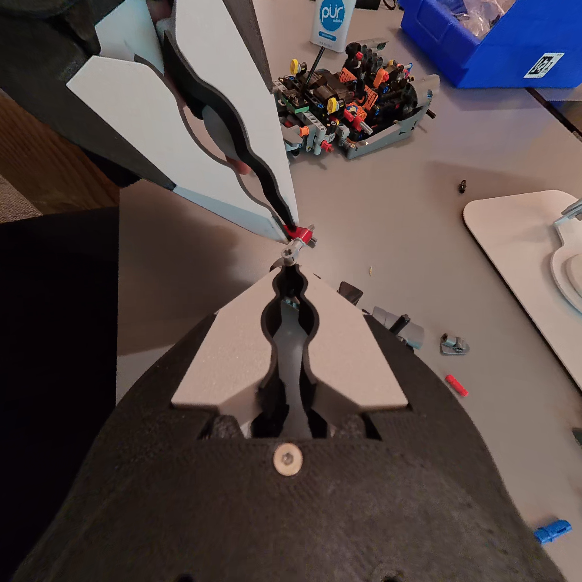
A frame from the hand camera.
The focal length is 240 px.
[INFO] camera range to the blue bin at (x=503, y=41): 308 millimeters
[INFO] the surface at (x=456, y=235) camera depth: 231 millimeters
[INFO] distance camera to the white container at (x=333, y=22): 329 millimeters
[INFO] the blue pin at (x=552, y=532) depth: 136 millimeters
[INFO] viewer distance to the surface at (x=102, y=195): 534 millimeters
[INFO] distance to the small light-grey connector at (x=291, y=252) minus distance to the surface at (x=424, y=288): -68 millimeters
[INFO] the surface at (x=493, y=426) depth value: 161 millimeters
